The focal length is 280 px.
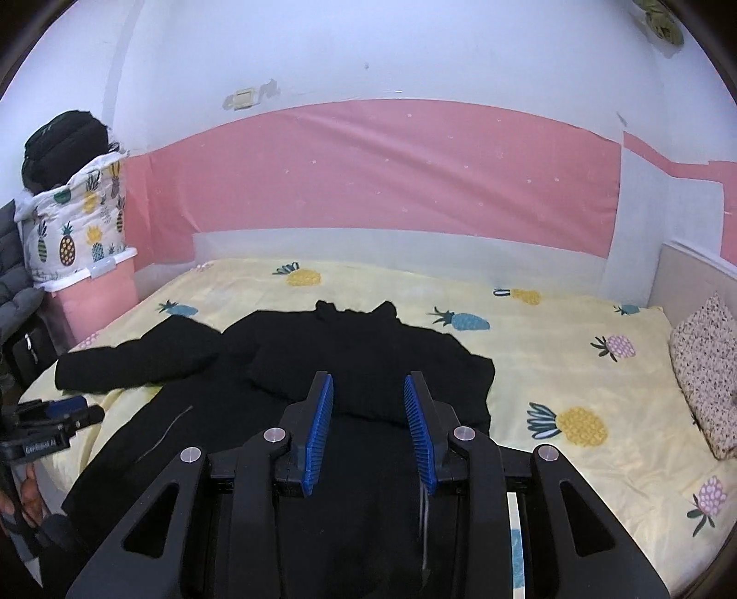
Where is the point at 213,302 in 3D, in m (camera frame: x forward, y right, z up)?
(0.768, -0.462, 0.023)

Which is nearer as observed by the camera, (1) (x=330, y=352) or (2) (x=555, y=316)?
(1) (x=330, y=352)

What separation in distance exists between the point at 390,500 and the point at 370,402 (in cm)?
15.3

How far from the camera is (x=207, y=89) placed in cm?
79.6

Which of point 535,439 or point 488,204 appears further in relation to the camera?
point 488,204

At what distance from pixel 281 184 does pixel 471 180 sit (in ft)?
2.158

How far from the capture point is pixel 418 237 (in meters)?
0.914

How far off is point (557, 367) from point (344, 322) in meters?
0.499

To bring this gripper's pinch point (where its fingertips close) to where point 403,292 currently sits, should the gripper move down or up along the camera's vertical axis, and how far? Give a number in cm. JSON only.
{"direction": "up", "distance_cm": 8.9}

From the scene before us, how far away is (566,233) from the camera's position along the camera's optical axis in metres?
0.785

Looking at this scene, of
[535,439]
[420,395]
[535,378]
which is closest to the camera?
[420,395]

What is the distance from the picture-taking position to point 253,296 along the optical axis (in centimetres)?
80.4

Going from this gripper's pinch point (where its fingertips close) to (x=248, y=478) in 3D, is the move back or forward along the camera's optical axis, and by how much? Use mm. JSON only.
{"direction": "back", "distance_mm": 71}

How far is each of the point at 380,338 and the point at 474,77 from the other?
88.3 cm

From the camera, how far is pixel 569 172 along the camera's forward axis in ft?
2.291

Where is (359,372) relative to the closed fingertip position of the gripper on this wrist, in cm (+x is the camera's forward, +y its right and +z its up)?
(29.1, -1.3, -5.7)

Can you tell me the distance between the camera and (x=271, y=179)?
92.6 centimetres

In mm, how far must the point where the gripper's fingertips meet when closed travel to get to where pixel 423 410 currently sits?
44

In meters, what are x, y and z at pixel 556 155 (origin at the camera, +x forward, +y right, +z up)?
(0.690, 0.634, 0.515)

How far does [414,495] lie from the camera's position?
0.267 meters

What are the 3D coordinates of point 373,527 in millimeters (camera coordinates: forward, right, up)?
(229, 7, -223)

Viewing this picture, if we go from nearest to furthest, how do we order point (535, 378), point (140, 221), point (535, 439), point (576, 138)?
point (535, 439) → point (535, 378) → point (576, 138) → point (140, 221)

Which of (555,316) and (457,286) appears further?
(457,286)

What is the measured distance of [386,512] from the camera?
0.247 metres

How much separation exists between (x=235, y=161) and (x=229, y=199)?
15.9 centimetres

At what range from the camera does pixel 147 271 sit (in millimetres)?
1169

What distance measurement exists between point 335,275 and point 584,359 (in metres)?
0.789
